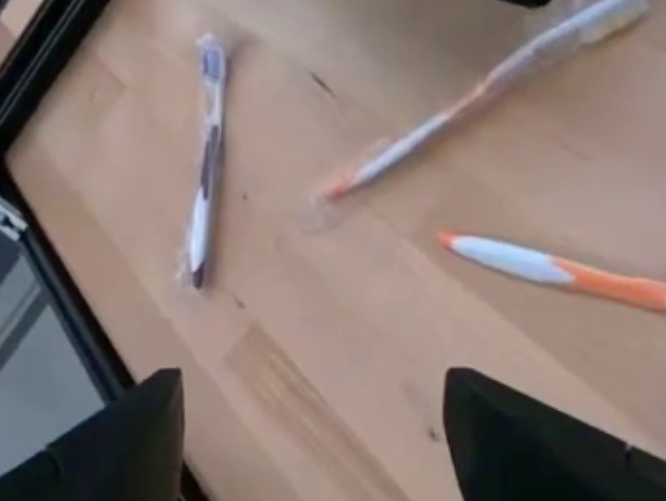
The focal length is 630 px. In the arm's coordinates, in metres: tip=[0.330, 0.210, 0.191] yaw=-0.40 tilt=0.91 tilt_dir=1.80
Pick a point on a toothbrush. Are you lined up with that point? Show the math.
Toothbrush: at (622, 6)
Spot straight below the gripper: (575, 460)
Error right in the image ≈ 0.053 m
Error up in the image ≈ 0.214 m
Image right, in the arm's axes = (cos(yaw), sin(yaw)) = (cos(-0.40), sin(-0.40)) = (0.921, -0.389)
Image up, in the arm's axes = (-sin(yaw), cos(yaw)) = (0.389, 0.921)
Move = error right × image right + error up × image up = 0.053 × (0.921, -0.389) + 0.214 × (0.389, 0.921) = (0.132, 0.176) m
Target = tip + move = (0.330, 0.210) + (0.132, 0.176) = (0.462, 0.386) m
Distance to move = √(0.132² + 0.176²) = 0.220 m
Lined up (within 0.02 m)? 0.220 ≥ 0.02, so no
